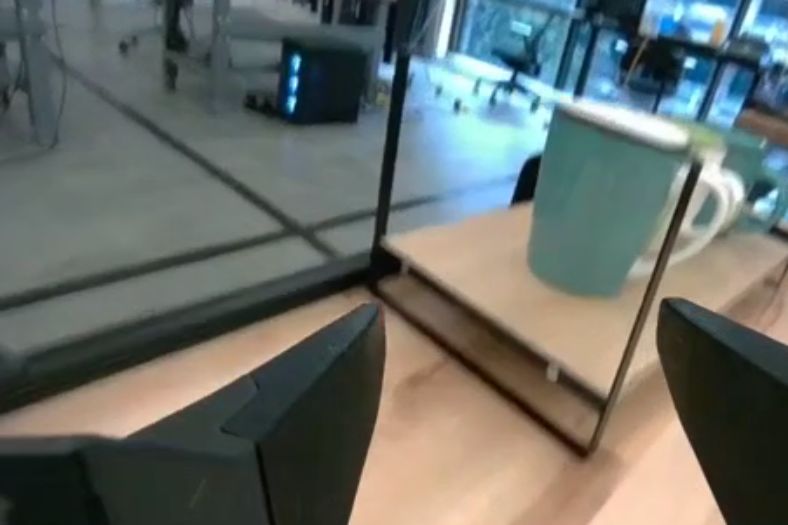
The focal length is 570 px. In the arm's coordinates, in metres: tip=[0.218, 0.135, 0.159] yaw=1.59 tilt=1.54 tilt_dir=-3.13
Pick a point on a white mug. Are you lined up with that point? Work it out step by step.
White mug: at (726, 199)
Spot straight below the gripper: below the image
Gap right in the image ≈ 0.167 m
Gap up in the image ≈ 0.251 m
Image right, in the arm's axes = (cos(yaw), sin(yaw)) = (cos(1.59), sin(1.59)) = (-0.019, 1.000)
Image up, in the arm's axes = (-sin(yaw), cos(yaw)) = (-1.000, -0.019)
Move = gap right · image right + gap up · image up = 0.167 · (-0.019, 1.000) + 0.251 · (-1.000, -0.019) = (-0.254, 0.162) m
Goal = tip + move = (0.218, 0.135) + (-0.254, 0.162) = (-0.036, 0.297) m
Distance to move = √((-0.254)² + 0.162²) = 0.301 m
Lined up (within 0.02 m)? 0.301 ≥ 0.02, so no
